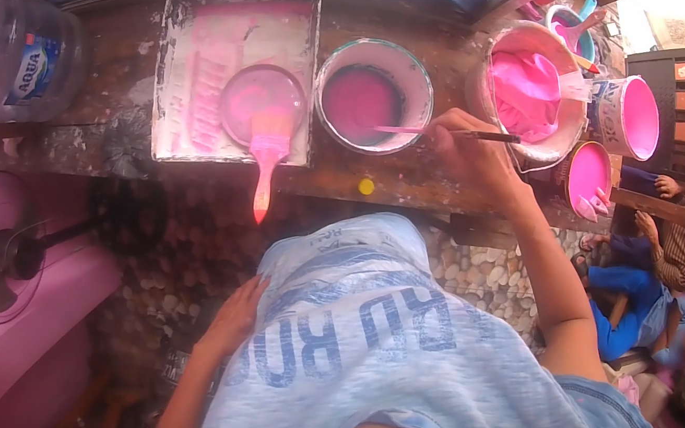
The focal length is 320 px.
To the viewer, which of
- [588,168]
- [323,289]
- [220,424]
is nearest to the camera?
[220,424]

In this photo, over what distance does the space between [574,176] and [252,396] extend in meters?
0.67

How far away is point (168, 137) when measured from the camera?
51.1cm

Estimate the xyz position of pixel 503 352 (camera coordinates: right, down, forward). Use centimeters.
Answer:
(11.4, 9.6, 18.9)

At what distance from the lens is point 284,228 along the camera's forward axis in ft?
4.67

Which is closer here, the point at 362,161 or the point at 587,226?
the point at 362,161

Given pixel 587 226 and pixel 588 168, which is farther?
pixel 587 226

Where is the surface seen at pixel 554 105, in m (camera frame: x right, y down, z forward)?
(0.343, -0.172, 0.411)

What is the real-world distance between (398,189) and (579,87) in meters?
0.41

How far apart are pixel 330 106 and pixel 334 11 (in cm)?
18.9

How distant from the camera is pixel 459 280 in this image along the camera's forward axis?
1.50m

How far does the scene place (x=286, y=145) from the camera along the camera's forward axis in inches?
20.14

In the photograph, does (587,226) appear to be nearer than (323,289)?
No

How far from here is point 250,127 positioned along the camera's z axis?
1.722ft

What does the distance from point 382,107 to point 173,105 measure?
383 mm

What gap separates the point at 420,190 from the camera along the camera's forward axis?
0.62 metres

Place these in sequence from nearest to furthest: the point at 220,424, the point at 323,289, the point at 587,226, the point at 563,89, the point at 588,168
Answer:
the point at 220,424 → the point at 323,289 → the point at 563,89 → the point at 588,168 → the point at 587,226

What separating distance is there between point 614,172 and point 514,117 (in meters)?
0.45

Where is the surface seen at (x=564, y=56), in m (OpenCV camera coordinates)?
(0.412, -0.285, 0.430)

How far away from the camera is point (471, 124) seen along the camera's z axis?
311mm

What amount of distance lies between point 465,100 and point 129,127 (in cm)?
65.6

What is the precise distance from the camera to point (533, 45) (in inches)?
18.24

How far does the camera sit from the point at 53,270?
2.517 feet
